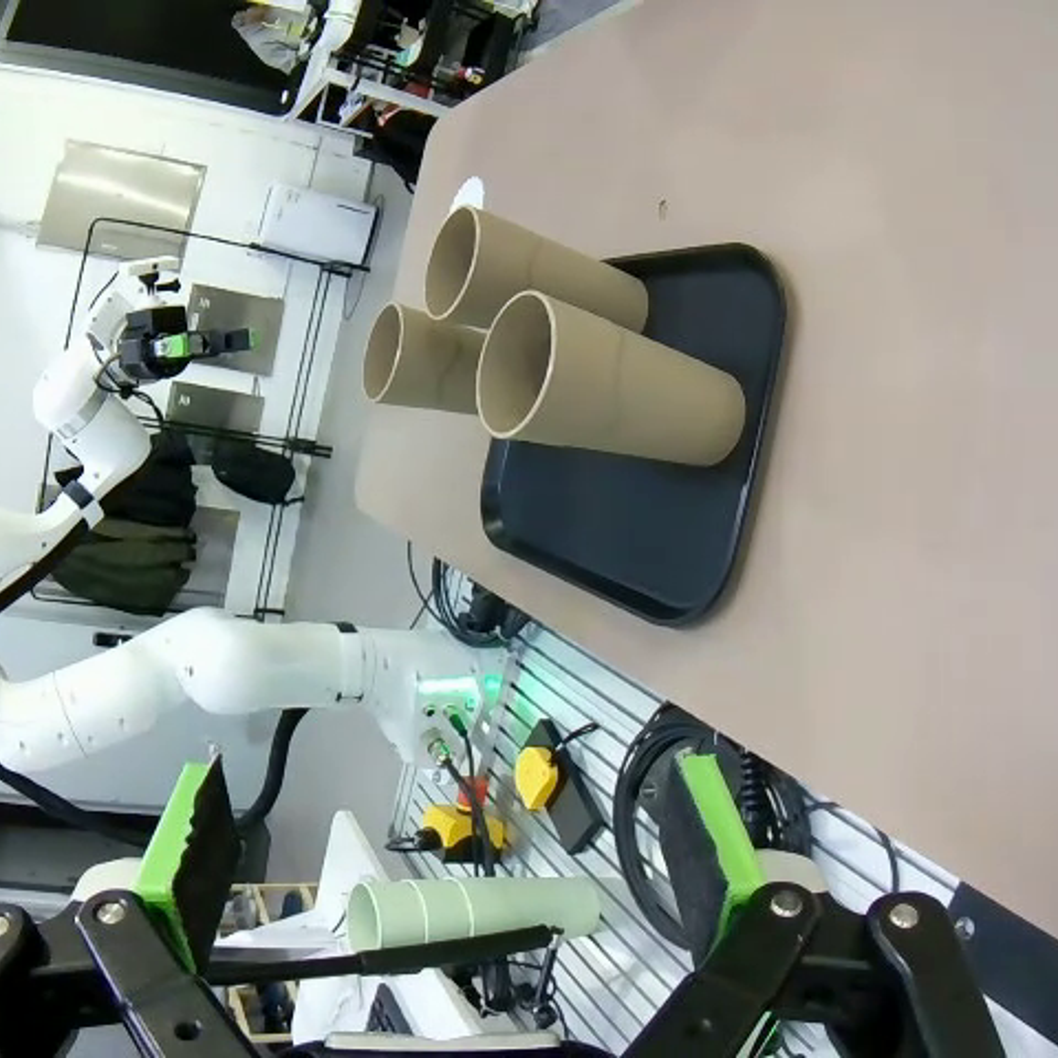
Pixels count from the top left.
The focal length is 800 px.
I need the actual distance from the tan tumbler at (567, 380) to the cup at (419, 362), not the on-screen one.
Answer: 9.3 inches
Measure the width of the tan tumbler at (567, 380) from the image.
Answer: 2.8 inches
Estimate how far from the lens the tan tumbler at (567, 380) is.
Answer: 16.2 inches
